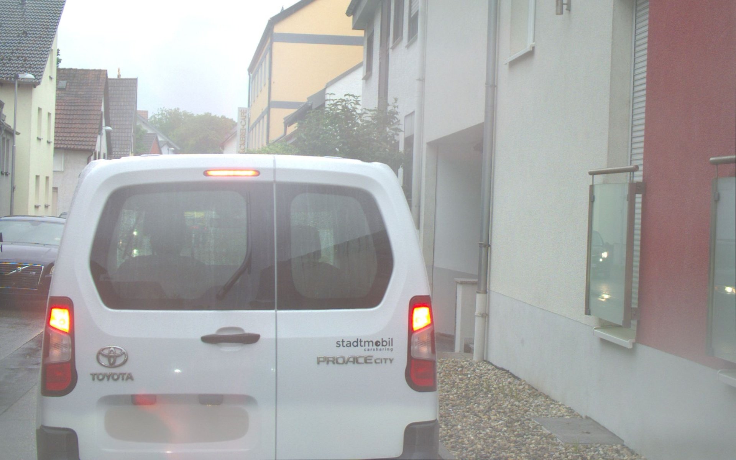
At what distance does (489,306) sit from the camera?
45.4 ft

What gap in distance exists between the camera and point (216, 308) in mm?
5471

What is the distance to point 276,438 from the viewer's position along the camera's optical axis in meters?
5.43

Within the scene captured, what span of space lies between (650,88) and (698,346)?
234 cm

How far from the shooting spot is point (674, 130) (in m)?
8.10

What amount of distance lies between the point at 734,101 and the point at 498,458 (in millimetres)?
2782

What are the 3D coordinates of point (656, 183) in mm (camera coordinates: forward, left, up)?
(8469, -1873, 270)

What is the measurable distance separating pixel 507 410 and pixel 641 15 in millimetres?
3273

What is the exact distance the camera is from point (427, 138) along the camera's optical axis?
1994 cm

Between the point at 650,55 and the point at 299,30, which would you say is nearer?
the point at 650,55

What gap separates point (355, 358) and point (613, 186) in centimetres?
445

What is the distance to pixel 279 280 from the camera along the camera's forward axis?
18.2 feet

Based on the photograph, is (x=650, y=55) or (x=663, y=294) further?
(x=650, y=55)

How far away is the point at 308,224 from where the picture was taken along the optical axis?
557 centimetres

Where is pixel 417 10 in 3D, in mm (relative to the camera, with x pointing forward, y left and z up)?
(22937, -906, 3736)

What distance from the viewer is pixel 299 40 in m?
54.2

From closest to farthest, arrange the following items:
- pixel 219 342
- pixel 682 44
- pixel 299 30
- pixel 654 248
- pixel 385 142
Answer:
pixel 219 342 < pixel 682 44 < pixel 654 248 < pixel 385 142 < pixel 299 30

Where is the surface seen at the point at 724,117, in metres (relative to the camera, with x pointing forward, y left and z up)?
(7.24, -1.98, 0.59)

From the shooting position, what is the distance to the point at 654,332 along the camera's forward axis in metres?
8.33

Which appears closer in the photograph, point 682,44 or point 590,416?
point 682,44

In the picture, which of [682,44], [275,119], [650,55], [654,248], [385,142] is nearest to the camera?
[682,44]

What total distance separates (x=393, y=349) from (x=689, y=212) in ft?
9.55

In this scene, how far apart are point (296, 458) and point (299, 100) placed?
162 ft
